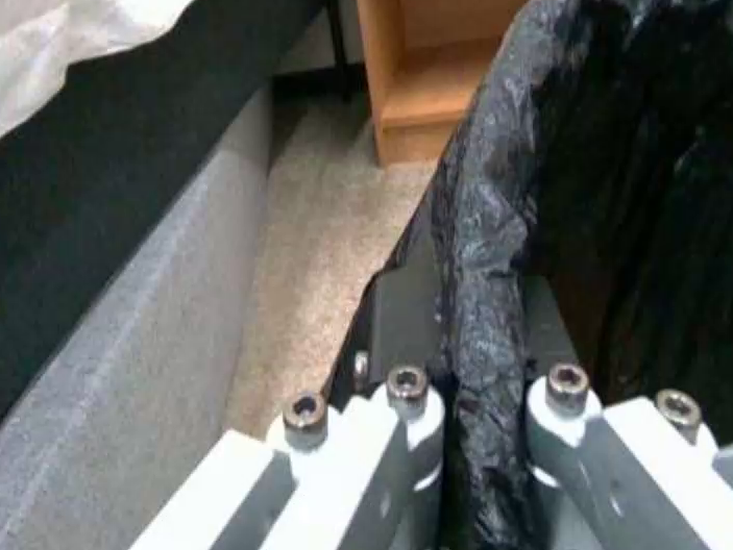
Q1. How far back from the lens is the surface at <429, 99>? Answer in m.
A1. 0.879 m.

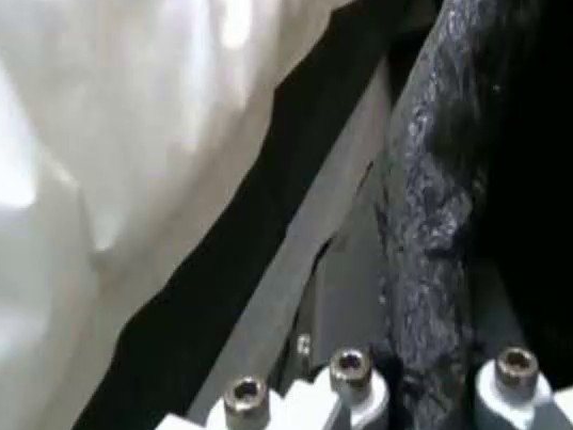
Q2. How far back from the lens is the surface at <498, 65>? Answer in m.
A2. 0.115 m.

